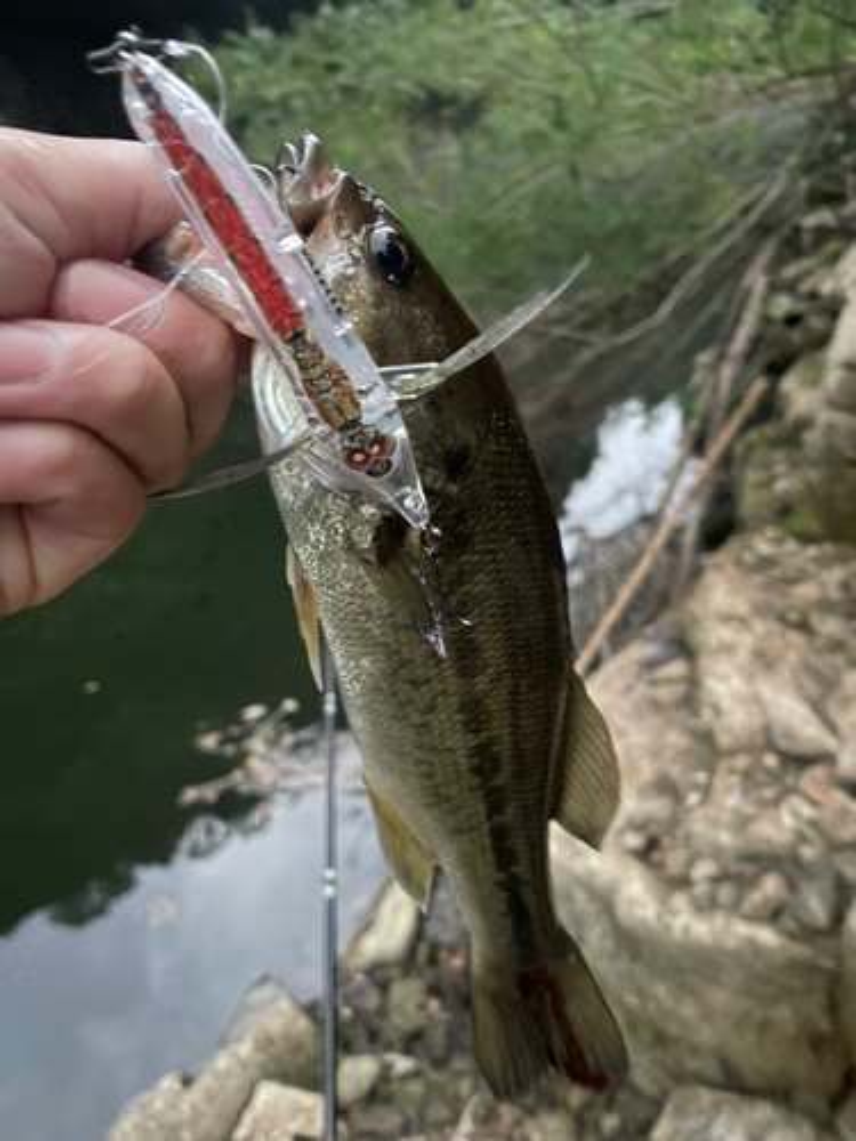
What's the camera-distance offset of pixel column 480, row 391 beyond pixel column 382, row 416? I need it in cm. 3
The fishing lure is how far from the camera? I need it in cm. 13
What's the camera's distance to pixel column 71, row 1? I need it in cm. 18
Please give distance of pixel column 71, row 1 from the fishing lure at column 275, row 284. I need it in cm. 11
What's the z-distance of pixel column 428, row 300 from the camera? I need it in cm. 16
Let me check the distance from pixel column 428, row 300 to pixel column 382, row 416. I need it in cm. 4
